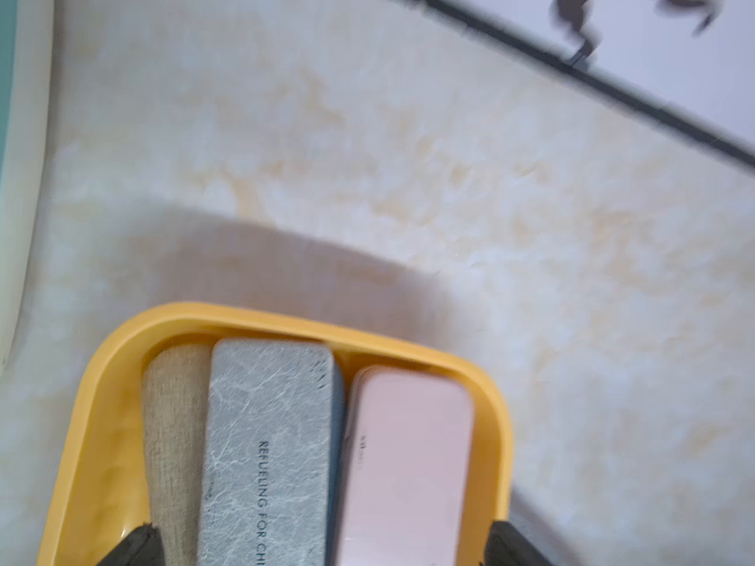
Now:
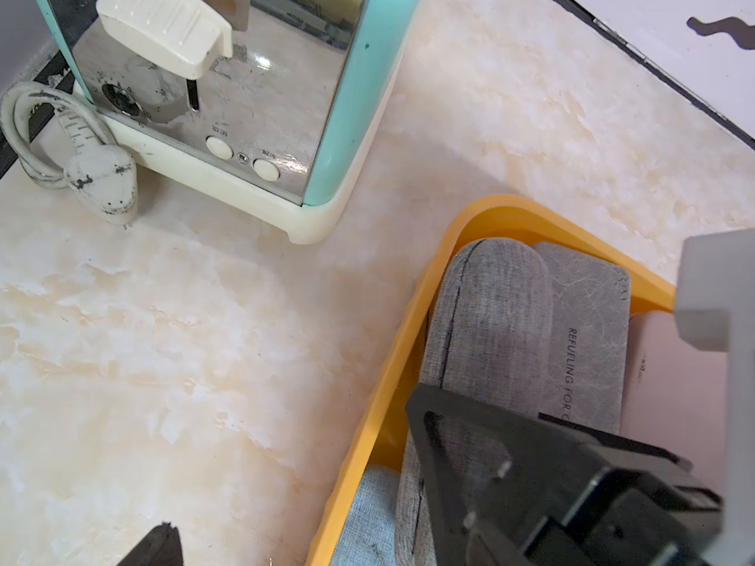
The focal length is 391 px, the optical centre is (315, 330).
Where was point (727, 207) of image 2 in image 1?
[514, 154]
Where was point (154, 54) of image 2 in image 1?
out of view
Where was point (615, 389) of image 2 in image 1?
[322, 494]
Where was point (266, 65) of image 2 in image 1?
out of view
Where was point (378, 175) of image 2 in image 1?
[65, 264]
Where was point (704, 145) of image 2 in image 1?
[484, 83]
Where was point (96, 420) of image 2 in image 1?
out of view
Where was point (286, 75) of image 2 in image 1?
out of view
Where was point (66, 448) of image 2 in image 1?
out of view
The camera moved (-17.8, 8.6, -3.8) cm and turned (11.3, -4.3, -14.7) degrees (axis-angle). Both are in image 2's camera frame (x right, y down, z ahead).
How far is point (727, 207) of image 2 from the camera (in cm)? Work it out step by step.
In image 1: (514, 154)
Lens distortion: small, but non-square pixels can throw off triangulation
Depth ≈ 37.1 cm
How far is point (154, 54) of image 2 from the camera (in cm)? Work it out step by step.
In image 1: out of view, so can't triangulate
Depth ≈ 14.0 cm
